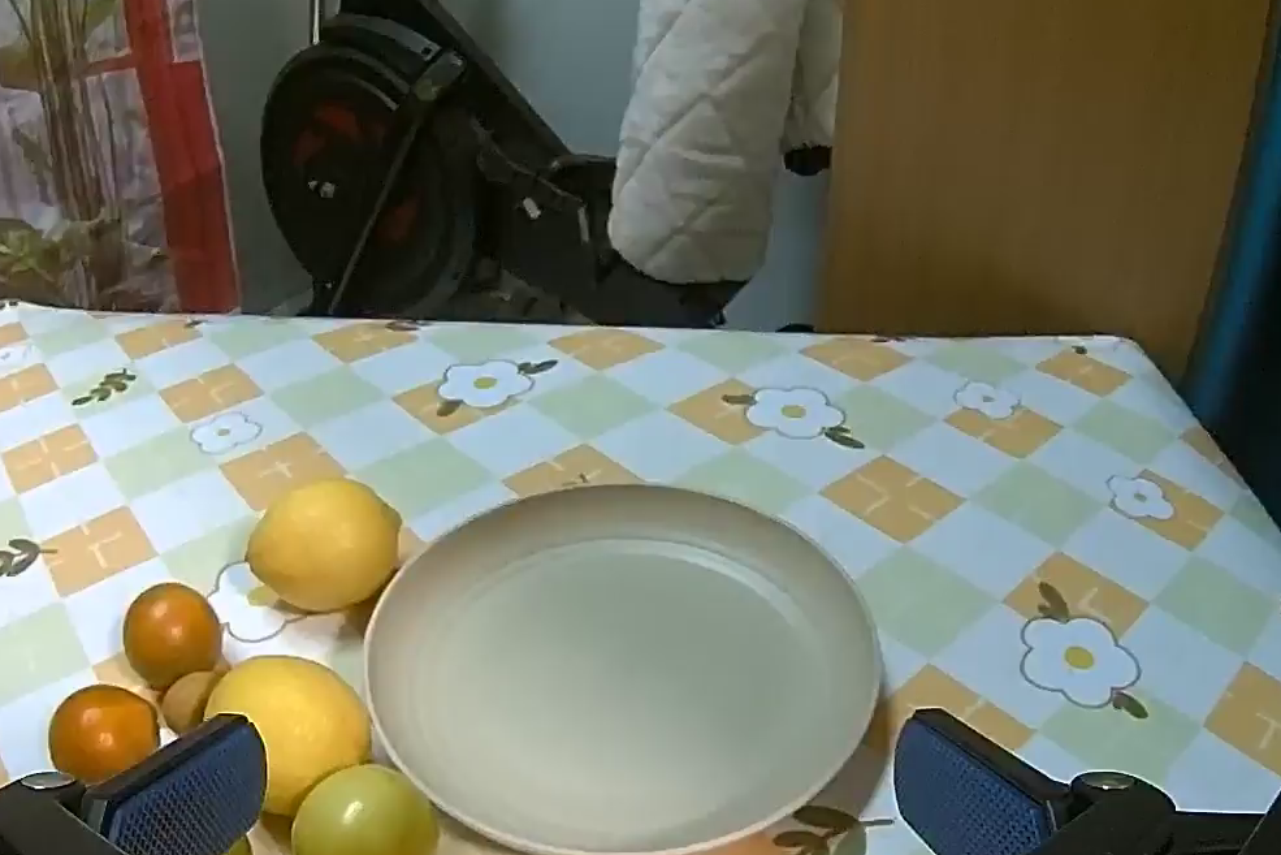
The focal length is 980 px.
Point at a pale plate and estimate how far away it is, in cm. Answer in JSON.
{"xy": [598, 672], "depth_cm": 37.9}
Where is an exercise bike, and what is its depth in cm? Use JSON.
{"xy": [418, 184], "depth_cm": 134.3}
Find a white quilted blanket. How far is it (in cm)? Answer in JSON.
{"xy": [736, 67], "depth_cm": 80.9}
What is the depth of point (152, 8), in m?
1.02
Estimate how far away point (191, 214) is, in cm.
119.1
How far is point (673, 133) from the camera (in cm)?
86.8
